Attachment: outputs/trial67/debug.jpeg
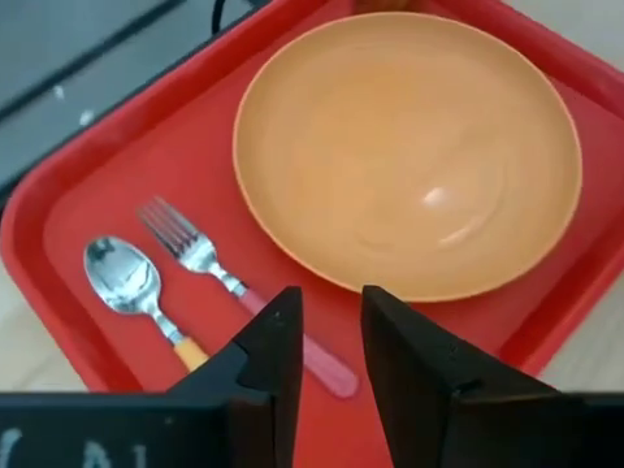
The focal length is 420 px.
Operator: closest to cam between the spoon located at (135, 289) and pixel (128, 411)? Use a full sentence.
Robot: Out of the spoon located at (135, 289) and pixel (128, 411), closest to the camera is pixel (128, 411).
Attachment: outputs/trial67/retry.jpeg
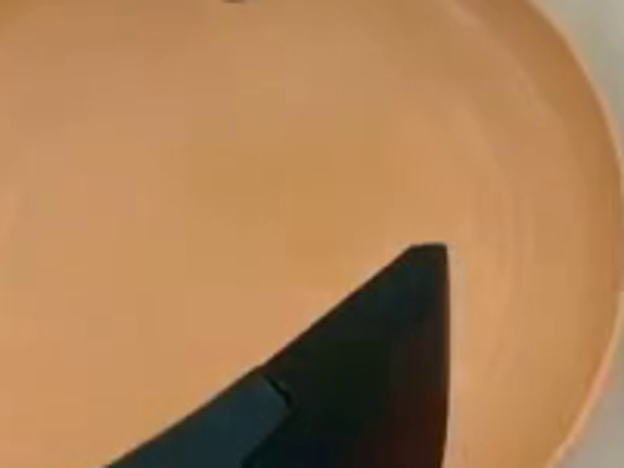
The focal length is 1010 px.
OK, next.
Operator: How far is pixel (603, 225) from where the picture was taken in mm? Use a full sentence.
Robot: Relative to the camera, pixel (603, 225) sits at a depth of 309 millimeters.
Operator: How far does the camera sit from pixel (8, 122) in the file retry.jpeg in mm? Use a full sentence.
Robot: The range from the camera to pixel (8, 122) in the file retry.jpeg is 368 millimeters.
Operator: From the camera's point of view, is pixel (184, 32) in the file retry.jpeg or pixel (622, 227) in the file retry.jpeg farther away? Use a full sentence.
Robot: Of pixel (622, 227) in the file retry.jpeg and pixel (184, 32) in the file retry.jpeg, the more remote from the camera is pixel (184, 32) in the file retry.jpeg.
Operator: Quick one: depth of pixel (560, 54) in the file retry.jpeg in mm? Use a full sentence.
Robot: The distance from the camera to pixel (560, 54) in the file retry.jpeg is 324 millimeters.
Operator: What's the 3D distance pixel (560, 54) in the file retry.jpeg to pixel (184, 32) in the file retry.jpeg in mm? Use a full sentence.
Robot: Measured in 3D, the distance from pixel (560, 54) in the file retry.jpeg to pixel (184, 32) in the file retry.jpeg is 138 millimeters.
